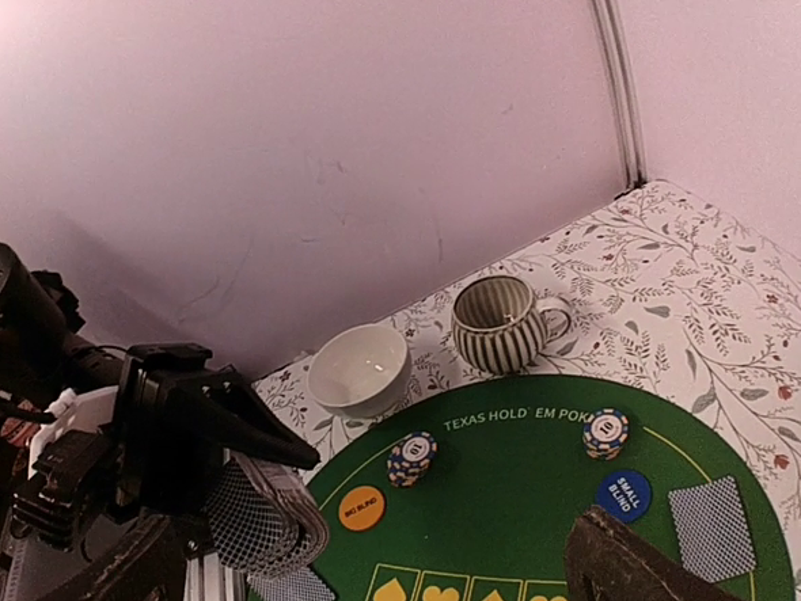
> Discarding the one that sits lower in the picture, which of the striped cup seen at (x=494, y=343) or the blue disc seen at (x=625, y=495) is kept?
The striped cup
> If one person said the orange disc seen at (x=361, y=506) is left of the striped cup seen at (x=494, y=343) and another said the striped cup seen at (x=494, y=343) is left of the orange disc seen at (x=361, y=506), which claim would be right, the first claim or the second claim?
The first claim
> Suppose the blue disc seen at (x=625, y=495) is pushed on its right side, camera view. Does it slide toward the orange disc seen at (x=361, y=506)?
Yes
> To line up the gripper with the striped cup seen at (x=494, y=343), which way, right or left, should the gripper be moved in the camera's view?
Right
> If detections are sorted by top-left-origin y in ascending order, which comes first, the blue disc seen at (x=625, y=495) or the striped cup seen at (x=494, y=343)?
The striped cup
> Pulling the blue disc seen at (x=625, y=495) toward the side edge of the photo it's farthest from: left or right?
Left
